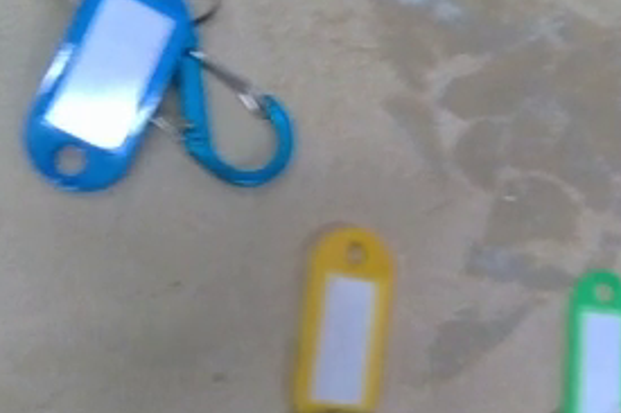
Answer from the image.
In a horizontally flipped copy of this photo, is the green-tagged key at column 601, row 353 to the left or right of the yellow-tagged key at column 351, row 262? left
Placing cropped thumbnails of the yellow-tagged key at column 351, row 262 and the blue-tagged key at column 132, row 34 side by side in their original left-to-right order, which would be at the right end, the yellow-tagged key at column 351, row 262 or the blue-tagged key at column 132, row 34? the yellow-tagged key
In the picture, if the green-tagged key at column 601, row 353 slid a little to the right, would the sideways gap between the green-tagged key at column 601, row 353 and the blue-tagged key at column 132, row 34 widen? yes
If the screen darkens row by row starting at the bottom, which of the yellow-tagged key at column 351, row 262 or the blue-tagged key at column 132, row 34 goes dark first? the yellow-tagged key
